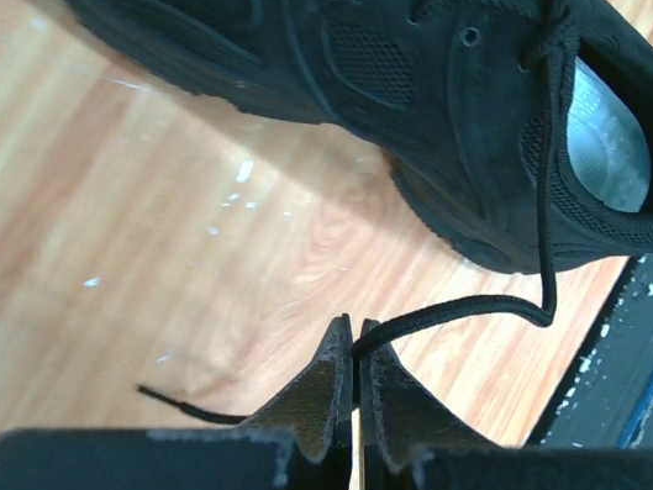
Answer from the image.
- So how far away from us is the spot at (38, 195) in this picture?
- approximately 19.3 cm
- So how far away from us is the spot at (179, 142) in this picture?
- approximately 20.6 cm
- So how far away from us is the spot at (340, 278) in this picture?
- approximately 23.7 cm
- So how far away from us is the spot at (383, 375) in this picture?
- approximately 10.0 cm
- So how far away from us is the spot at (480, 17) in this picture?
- approximately 13.3 cm
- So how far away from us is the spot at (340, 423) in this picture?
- approximately 8.1 cm
